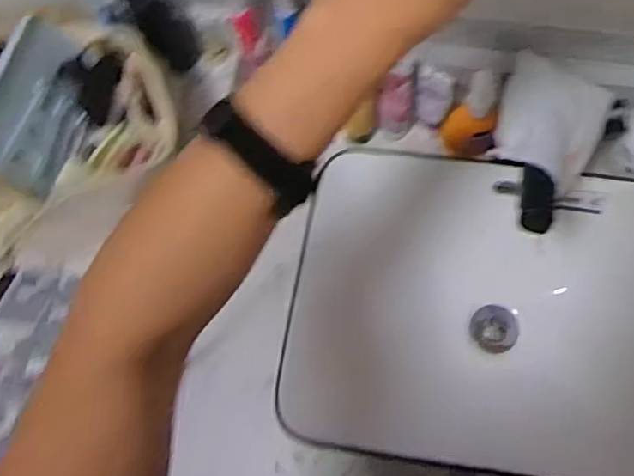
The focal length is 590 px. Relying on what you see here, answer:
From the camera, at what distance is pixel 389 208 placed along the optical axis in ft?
2.098

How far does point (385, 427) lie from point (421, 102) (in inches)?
14.29

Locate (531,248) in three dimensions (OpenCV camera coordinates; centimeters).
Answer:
(25.1, 1.3, 66.0)

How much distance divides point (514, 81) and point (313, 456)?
419 millimetres

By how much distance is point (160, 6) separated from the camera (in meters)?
0.613

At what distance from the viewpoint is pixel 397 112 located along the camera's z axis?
657mm

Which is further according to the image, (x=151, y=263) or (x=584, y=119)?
(x=584, y=119)

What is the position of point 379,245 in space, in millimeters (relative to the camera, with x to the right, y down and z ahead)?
(69, 8, 633)

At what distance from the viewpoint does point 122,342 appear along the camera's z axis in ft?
0.951

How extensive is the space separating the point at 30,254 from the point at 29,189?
0.202ft

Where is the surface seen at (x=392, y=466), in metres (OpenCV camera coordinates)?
(0.076, 0.225, 0.579)

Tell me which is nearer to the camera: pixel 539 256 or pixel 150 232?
pixel 150 232

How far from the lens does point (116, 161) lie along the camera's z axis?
56.7 centimetres

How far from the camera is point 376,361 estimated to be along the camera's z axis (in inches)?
24.66

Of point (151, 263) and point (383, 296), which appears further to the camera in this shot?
point (383, 296)

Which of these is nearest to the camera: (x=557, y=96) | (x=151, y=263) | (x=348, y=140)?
(x=151, y=263)

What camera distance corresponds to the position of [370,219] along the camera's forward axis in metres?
0.633

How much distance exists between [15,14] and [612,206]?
2.148 feet

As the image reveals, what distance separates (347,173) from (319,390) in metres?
0.229

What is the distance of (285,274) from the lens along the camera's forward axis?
26.43 inches

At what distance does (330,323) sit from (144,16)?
36.4 cm

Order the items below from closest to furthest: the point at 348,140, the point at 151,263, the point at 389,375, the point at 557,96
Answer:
the point at 151,263, the point at 557,96, the point at 389,375, the point at 348,140

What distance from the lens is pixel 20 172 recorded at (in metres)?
0.570
